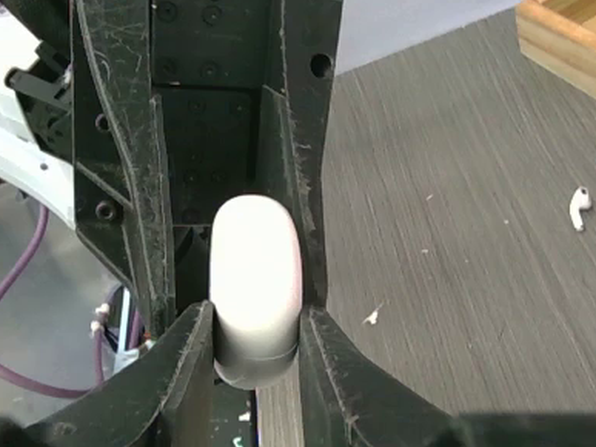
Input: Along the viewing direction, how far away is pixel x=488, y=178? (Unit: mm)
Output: Approx. 509 mm
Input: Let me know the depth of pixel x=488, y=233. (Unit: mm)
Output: Approx. 474 mm
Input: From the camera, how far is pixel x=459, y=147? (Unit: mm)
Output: Approx. 542 mm
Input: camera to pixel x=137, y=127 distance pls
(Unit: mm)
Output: Approx. 164 mm
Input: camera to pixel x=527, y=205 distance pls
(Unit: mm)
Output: Approx. 478 mm
